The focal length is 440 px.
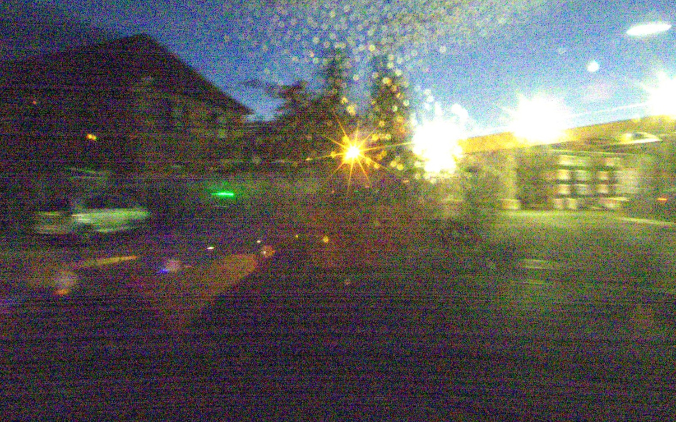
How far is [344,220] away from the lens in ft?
28.6

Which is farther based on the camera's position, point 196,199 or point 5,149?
point 5,149

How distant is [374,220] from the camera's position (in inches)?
350

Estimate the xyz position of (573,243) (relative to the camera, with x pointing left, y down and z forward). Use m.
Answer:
(-6.23, 0.82, 12.22)

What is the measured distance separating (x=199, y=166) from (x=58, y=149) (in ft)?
23.2

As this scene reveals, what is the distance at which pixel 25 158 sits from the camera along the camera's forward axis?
22655mm

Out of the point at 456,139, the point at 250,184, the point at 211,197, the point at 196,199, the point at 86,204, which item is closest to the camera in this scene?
the point at 86,204

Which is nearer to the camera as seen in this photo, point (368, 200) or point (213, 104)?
point (368, 200)

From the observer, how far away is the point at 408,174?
12.6 meters

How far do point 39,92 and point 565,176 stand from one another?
2013 inches

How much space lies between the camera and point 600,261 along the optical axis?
9.77 metres

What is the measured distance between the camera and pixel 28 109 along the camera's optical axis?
880 inches

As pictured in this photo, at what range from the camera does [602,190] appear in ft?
188

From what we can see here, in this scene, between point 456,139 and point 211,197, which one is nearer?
point 211,197

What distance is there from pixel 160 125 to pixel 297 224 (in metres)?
10.5

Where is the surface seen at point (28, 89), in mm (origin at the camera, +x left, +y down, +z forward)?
(15901, -6011, 21671)

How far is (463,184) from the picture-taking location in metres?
14.2

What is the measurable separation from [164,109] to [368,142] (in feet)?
49.7

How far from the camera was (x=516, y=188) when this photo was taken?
5495 centimetres

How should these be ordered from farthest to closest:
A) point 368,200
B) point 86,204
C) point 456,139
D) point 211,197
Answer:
point 456,139
point 211,197
point 86,204
point 368,200

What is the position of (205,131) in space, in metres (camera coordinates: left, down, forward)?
(7.68, -4.39, 25.04)

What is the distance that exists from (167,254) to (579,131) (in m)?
46.9

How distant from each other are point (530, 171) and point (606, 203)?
908 centimetres
